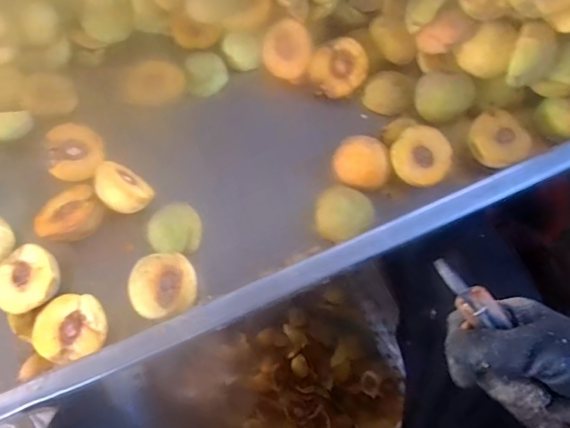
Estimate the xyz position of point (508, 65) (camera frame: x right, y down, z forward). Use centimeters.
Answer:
(22.0, -14.8, 45.1)

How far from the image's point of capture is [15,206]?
518mm

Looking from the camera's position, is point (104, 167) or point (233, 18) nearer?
point (104, 167)

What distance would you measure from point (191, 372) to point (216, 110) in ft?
1.149

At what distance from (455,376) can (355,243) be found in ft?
0.465

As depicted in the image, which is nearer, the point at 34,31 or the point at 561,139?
the point at 34,31

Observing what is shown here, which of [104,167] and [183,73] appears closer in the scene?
[104,167]

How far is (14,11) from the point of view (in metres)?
0.433

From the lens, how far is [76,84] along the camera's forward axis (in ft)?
1.662

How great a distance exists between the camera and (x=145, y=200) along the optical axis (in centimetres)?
43.6

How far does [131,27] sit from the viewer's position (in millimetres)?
492

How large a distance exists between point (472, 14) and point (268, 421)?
0.551 meters

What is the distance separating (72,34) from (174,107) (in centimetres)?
14.4

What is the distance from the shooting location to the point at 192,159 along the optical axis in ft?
1.653

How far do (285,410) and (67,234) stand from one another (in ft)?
1.266

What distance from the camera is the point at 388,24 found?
49.2cm

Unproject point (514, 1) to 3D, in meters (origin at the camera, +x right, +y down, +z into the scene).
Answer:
(0.219, -0.204, 0.432)

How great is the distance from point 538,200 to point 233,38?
499 millimetres

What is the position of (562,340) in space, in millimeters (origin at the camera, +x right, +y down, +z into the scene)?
(171, 78, 296)

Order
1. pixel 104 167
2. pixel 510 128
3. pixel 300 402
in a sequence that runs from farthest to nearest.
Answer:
pixel 300 402, pixel 510 128, pixel 104 167

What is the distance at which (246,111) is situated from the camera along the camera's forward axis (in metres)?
0.517

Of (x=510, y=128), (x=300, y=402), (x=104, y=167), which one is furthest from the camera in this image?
(x=300, y=402)

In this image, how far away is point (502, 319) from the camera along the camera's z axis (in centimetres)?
31.0
